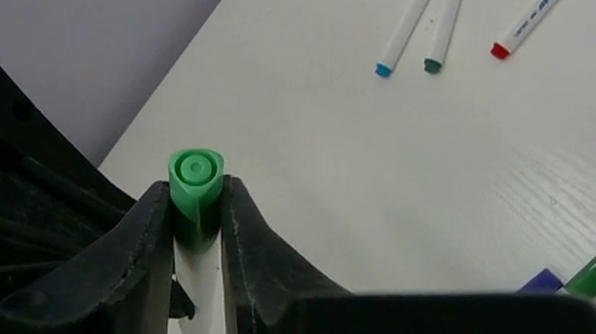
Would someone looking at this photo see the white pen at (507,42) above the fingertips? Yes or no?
Yes.
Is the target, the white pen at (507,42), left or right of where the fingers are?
The answer is right.
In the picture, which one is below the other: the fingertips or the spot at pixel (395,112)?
In the picture, the fingertips are below the spot at pixel (395,112).
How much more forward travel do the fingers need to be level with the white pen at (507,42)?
It's 19.6 cm.
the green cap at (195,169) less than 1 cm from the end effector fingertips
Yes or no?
No
